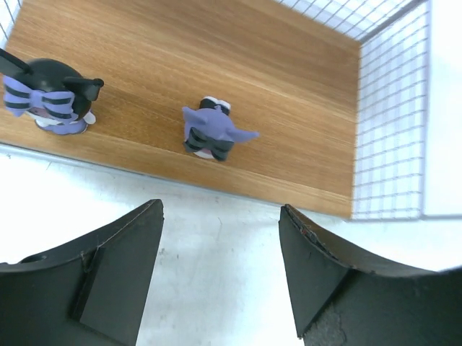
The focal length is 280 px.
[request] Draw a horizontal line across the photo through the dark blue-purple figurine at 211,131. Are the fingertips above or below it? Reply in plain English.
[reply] The fingertips appear below the dark blue-purple figurine at 211,131 in the photo.
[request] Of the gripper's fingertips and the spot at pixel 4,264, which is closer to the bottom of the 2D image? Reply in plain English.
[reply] The spot at pixel 4,264 is nearer the bottom of the 2D image than the gripper's fingertips.
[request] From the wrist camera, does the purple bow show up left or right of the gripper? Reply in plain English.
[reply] Left, I think.
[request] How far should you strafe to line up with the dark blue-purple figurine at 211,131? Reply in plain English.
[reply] Should be 0.3 inches to the left.
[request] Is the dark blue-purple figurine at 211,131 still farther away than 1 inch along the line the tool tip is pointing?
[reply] yes
